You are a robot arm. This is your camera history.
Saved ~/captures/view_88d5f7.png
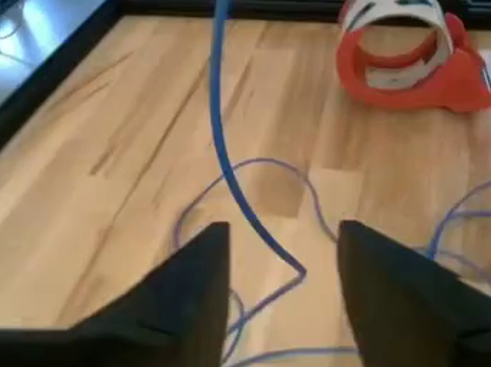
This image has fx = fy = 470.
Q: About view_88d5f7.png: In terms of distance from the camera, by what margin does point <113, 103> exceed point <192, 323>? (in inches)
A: 14.7 in
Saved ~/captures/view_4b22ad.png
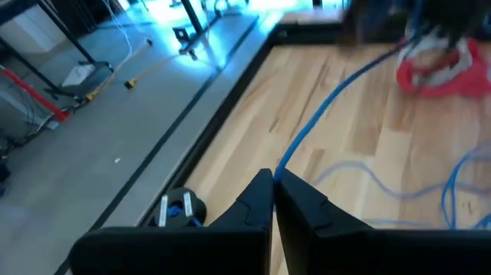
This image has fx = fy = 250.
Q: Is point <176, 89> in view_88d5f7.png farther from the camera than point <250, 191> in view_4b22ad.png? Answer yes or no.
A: Yes
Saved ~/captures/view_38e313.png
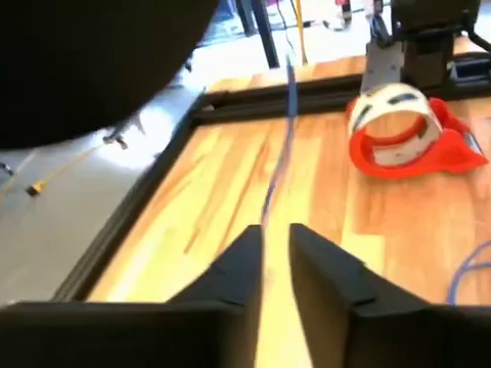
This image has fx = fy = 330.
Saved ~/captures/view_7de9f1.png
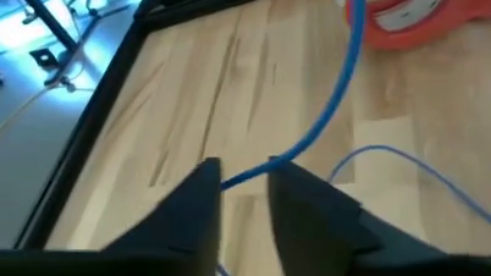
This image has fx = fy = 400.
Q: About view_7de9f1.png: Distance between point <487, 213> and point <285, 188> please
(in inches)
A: 7.7 in
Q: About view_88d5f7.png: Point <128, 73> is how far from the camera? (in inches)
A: 18.6 in
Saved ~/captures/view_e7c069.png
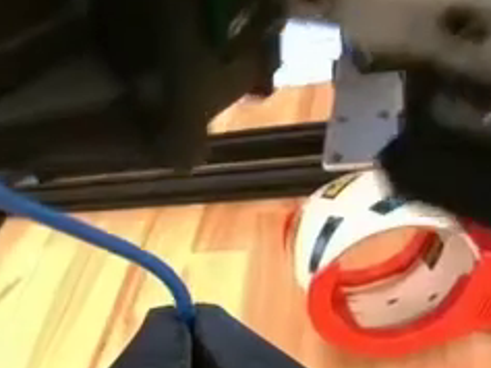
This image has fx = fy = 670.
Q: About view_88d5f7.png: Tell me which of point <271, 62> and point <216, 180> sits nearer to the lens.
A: Point <216, 180>
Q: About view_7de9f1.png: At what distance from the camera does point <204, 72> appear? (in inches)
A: 16.9 in
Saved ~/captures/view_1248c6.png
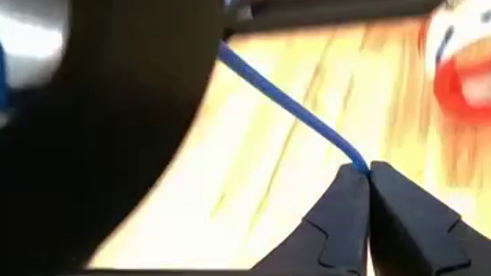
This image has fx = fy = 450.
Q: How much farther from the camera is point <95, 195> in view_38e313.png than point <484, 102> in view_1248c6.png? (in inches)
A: 71.2 in
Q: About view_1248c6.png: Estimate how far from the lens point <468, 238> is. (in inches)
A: 2.5 in
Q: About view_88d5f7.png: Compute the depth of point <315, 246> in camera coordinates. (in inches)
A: 12.2 in
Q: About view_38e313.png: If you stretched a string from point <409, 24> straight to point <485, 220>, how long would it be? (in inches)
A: 9.2 in
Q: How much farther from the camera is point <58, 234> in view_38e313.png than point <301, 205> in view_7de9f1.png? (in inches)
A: 72.8 in
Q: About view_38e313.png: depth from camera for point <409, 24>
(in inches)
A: 14.9 in
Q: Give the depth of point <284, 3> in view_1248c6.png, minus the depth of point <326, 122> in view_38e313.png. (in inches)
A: 3.4 in
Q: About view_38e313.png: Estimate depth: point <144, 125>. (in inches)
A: 105.0 in
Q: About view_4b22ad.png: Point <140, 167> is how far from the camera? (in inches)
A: 67.1 in
